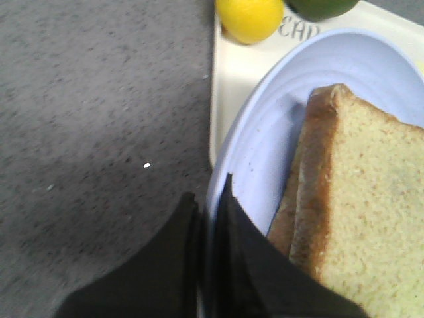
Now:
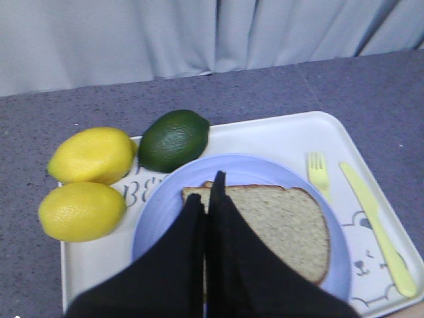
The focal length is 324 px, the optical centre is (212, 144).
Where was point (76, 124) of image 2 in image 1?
out of view
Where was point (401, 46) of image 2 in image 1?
out of view
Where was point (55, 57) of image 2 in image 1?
out of view
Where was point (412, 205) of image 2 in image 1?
out of view
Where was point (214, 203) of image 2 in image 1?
on the gripper
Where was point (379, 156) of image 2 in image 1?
out of view
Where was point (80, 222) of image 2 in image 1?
[253, 14]
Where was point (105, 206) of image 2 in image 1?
[271, 12]
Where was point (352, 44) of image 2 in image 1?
out of view
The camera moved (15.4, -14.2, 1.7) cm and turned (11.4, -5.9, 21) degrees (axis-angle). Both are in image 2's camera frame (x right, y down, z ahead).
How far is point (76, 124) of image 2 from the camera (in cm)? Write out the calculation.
Same point in image 1: out of view, so can't triangulate
Depth by eye ≈ 41.6 cm
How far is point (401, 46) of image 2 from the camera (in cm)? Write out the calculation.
Same point in image 1: out of view, so can't triangulate
Depth by eye ≈ 61.1 cm
